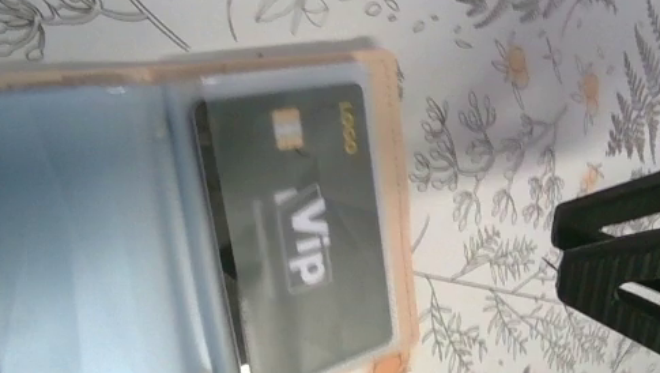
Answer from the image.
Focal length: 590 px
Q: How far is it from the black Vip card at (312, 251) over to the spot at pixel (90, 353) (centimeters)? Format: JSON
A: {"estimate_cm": 6.6}
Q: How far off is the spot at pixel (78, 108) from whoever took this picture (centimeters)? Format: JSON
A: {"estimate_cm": 15.0}
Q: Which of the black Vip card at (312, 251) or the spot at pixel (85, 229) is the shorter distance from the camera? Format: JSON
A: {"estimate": "spot at pixel (85, 229)"}
